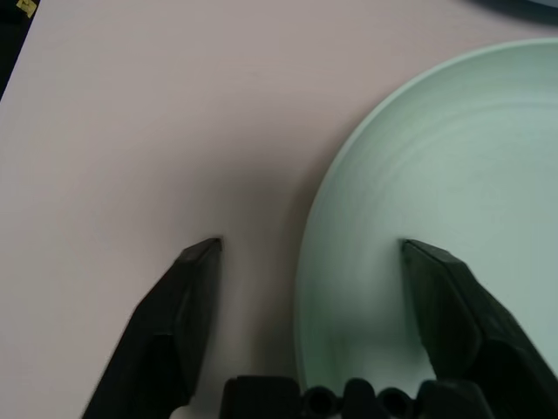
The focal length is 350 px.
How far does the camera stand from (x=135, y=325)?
75mm

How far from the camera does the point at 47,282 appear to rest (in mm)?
130

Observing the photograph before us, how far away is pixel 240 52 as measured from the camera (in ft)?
0.503

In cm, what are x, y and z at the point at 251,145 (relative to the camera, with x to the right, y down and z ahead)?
(-1.2, -2.8, 14.3)

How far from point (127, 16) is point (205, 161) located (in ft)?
0.279

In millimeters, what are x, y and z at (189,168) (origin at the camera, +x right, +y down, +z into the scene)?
(-37, -18, 140)

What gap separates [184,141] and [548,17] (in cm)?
17.5

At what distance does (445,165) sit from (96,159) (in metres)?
0.143

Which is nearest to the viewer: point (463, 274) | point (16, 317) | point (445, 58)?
point (463, 274)

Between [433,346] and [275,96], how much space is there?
11.2cm

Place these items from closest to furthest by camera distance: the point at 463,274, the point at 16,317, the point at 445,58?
the point at 463,274 → the point at 16,317 → the point at 445,58

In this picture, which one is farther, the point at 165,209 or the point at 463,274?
the point at 165,209

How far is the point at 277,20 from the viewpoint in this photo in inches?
6.19

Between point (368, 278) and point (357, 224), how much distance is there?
0.79 inches

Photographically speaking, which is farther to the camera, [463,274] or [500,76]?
[500,76]

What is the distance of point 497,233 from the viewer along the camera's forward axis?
13.3 centimetres

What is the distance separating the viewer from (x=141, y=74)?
15.1cm

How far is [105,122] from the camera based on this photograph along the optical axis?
146 mm

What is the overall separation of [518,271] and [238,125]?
125 mm

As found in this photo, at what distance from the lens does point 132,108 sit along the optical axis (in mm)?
147

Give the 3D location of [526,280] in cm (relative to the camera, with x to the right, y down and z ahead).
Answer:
(9.4, 2.6, 12.9)

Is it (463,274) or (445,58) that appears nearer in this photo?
(463,274)

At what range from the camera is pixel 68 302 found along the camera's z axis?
12.8cm
